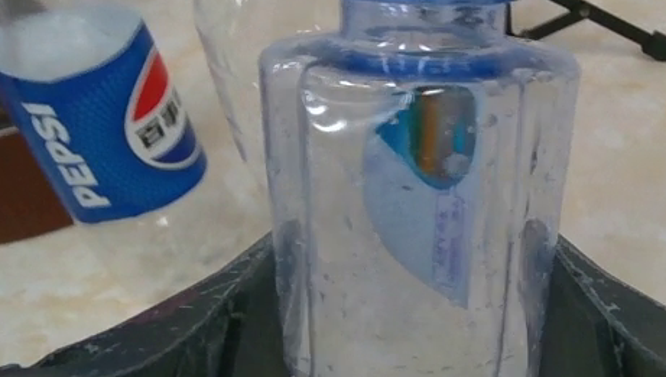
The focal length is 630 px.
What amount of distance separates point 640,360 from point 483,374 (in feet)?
0.13

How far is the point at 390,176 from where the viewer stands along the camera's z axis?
0.298 ft

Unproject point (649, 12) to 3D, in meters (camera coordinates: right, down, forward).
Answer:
(0.226, -0.126, 0.411)

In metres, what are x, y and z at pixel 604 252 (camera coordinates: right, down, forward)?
(0.131, 0.031, 0.288)

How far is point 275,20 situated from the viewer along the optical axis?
0.593 feet

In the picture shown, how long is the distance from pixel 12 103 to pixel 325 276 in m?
0.19

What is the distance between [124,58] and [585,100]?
26.1 centimetres

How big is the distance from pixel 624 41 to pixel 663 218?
15.8 centimetres

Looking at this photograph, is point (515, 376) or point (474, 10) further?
point (515, 376)

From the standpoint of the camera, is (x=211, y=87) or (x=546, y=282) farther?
(x=211, y=87)

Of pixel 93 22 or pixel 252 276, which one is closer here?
pixel 252 276

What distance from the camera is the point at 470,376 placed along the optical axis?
0.350ft

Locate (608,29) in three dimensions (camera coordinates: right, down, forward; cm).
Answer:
(17.5, -10.1, 37.0)

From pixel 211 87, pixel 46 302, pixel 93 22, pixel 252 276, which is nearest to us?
pixel 252 276

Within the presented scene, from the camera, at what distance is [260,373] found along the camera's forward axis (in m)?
0.11

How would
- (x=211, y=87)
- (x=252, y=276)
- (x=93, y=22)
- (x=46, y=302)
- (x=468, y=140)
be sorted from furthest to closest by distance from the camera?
(x=211, y=87)
(x=46, y=302)
(x=93, y=22)
(x=252, y=276)
(x=468, y=140)

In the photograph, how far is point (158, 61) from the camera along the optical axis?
0.841 feet

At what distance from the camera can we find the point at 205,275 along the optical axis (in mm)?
338

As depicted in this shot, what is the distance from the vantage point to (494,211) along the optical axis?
93 millimetres

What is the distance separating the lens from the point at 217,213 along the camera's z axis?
0.37 meters

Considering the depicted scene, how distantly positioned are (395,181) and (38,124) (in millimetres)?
195

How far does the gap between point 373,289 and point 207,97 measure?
0.37 meters

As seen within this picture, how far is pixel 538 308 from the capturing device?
4.42 inches
